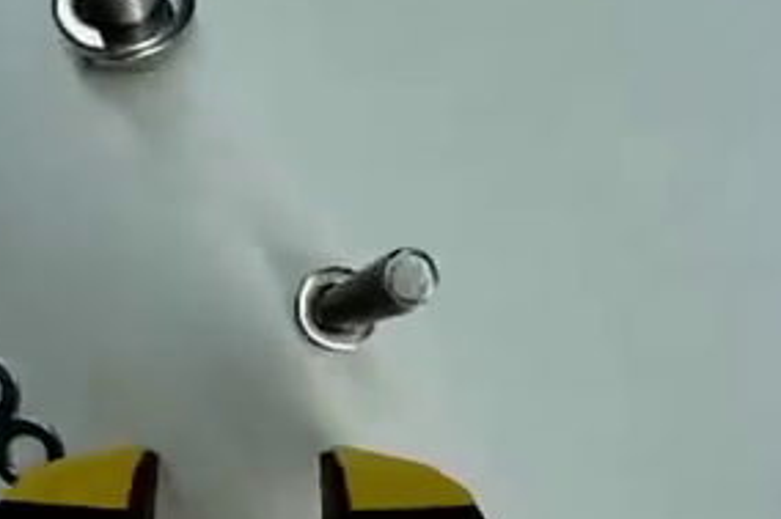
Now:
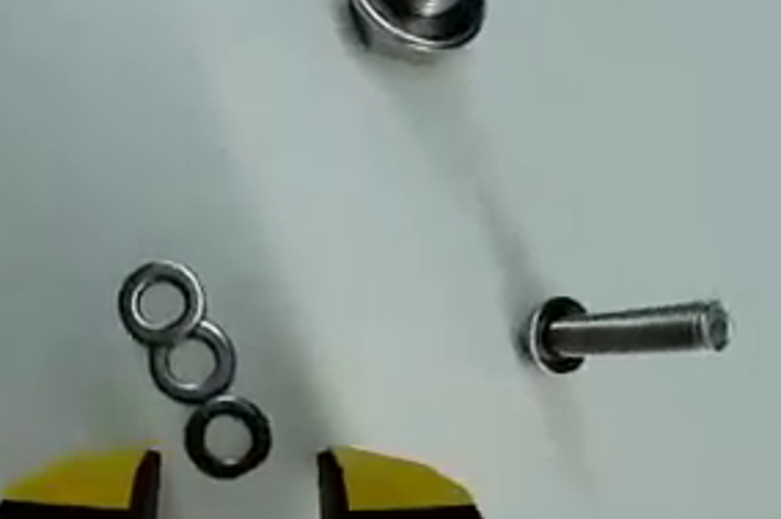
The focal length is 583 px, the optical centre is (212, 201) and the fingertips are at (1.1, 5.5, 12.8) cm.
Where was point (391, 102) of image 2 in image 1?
[121, 113]
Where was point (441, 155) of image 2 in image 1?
[175, 150]
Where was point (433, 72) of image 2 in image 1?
[162, 72]
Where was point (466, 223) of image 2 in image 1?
[210, 211]
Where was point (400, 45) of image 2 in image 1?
[114, 57]
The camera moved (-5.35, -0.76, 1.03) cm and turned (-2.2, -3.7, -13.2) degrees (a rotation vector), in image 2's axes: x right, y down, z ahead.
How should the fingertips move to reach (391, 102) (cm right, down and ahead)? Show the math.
Same point in image 1: (121, 113)
Lens distortion: small
Without the rotation = (121, 113) rotated by (2.2, 3.7, 13.2) degrees = (183, 77)
Disparity in x = 183 - 391 = -208 px
Pixels from centre = 183 - 212 = -29 px
Depth = (focal length * move right - pixels from centre * move ahead) / disparity = (583 * (-5.35) - (-29) * 1.03) / (-208) = (-3119.05 - (-29.87)) / (-208) = -3089.18 / (-208) = 14.9 cm
Right of the camera: about 4.8 cm
Down from the camera: about -2.6 cm
From the fingertips = (right, down, depth) - fingertips = (4.8, -2.6, 14.9) - (1.1, 5.5, 12.8) = (3.7, -8.1, 2.1) cm
Would closing now pinch that exact spot? no
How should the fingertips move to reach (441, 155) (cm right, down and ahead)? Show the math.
Same point in image 1: (175, 150)
Lens distortion: small
Without the rotation = (175, 150) rotated by (2.2, 3.7, 13.2) degrees = (228, 125)
Disparity in x = 228 - 441 = -213 px
Pixels from centre = 228 - 212 = 16 px
Depth = (focal length * move right - pixels from centre * move ahead) / disparity = (583 * (-5.35) - 16 * 1.03) / (-213) = (-3119.05 - 16.48) / (-213) = -3135.53 / (-213) = 14.7 cm
Right of the camera: about 6.1 cm
Down from the camera: about -1.2 cm
From the fingertips = (right, down, depth) - fingertips = (6.1, -1.2, 14.7) - (1.1, 5.5, 12.8) = (5.0, -6.7, 1.9) cm
Would closing now pinch that exact spot? no
